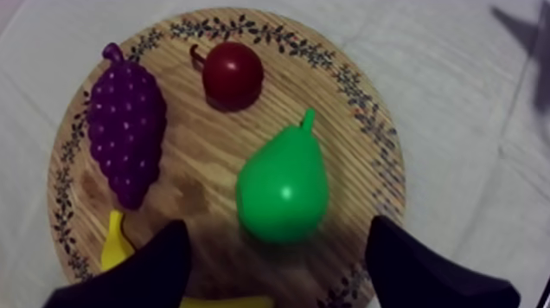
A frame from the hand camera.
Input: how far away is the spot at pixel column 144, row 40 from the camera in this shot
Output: 29.9 cm
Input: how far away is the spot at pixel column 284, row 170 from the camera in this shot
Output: 21.7 cm
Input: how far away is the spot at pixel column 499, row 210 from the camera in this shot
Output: 26.2 cm
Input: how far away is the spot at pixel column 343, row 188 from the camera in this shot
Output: 26.5 cm
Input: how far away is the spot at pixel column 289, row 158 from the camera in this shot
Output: 22.1 cm
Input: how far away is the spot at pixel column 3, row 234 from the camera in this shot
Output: 28.1 cm
